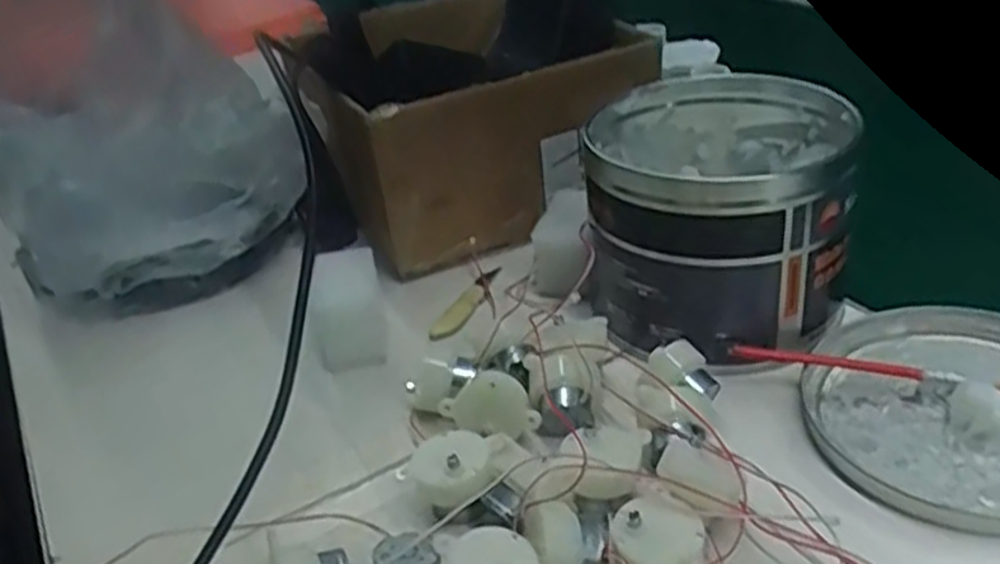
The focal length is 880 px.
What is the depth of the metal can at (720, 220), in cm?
44.9
